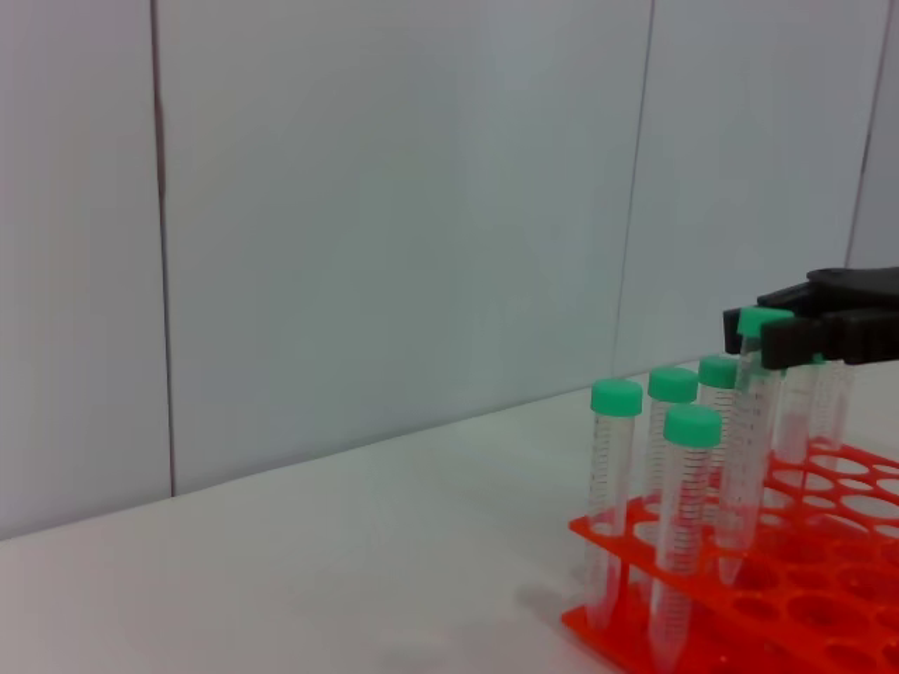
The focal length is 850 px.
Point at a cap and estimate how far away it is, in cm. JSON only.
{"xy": [691, 424], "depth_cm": 32.2}
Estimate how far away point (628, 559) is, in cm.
35.3
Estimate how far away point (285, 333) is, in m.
0.532
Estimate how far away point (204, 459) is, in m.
0.519
